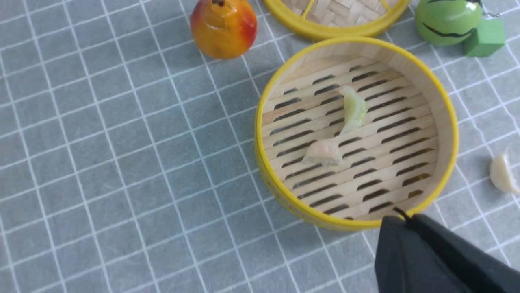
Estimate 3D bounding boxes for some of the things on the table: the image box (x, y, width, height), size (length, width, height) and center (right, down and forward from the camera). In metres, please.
round bamboo steamer basket: [255, 37, 204, 193]; [0.214, 0.208, 0.063]; [0.100, -0.016, 0.424] m
green block: [463, 19, 43, 38]; [0.037, 0.036, 0.034]; [0.285, -0.138, 0.472] m

